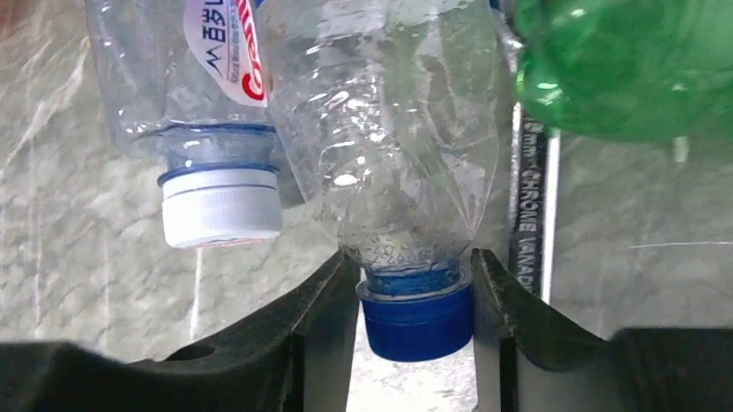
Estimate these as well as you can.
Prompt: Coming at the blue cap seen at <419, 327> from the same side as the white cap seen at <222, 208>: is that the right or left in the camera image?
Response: Left

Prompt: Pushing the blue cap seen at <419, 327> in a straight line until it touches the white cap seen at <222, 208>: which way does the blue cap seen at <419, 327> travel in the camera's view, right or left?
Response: Left

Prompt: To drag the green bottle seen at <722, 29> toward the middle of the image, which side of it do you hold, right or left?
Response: Left

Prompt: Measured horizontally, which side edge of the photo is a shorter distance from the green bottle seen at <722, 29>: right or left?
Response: Right

